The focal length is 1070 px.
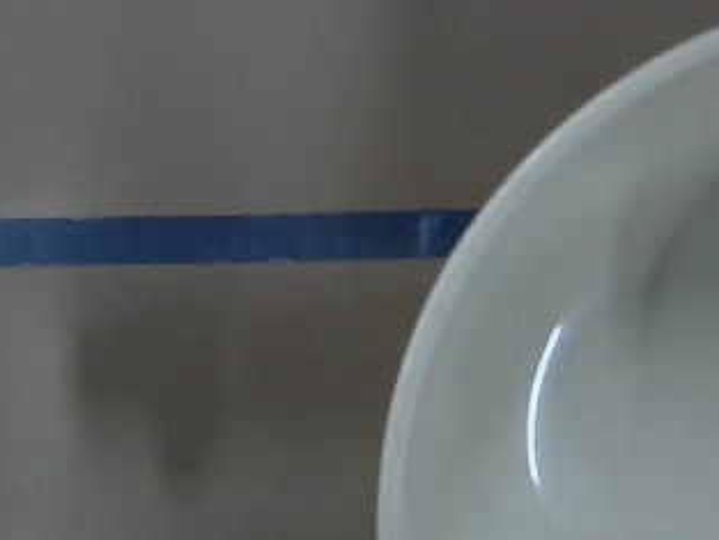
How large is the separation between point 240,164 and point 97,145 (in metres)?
0.029

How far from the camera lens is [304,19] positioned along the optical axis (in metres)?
0.218

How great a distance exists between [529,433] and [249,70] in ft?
0.306

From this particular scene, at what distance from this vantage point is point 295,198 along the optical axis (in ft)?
0.721

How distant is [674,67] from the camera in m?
0.172

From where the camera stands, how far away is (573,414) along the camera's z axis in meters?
0.224

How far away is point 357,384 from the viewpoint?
8.76 inches

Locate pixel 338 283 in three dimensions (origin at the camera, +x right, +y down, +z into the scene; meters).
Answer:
(-0.004, 0.003, 0.221)

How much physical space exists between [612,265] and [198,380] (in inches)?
3.41

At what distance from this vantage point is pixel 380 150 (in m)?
0.221

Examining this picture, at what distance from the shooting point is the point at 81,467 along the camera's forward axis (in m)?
0.217

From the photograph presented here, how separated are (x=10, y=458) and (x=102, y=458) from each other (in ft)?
0.063

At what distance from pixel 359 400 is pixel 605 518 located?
57mm

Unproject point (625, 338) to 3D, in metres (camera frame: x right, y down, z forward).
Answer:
(0.055, 0.014, 0.225)

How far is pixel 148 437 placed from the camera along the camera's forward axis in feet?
0.717

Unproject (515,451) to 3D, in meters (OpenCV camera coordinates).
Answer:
(0.032, 0.037, 0.219)

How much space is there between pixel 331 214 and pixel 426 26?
42 mm

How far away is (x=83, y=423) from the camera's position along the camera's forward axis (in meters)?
0.217
